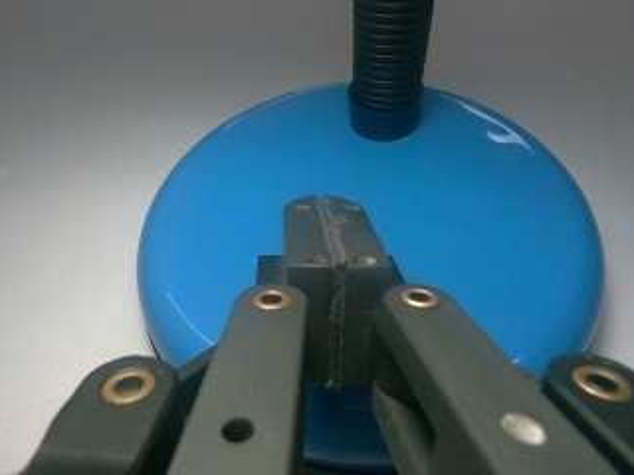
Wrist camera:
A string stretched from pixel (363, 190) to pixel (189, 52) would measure 15.7cm.
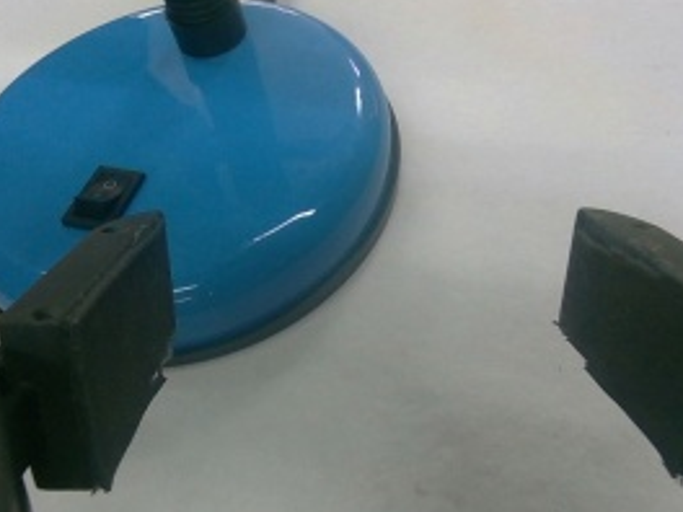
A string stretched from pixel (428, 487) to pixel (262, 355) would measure 5.1cm.
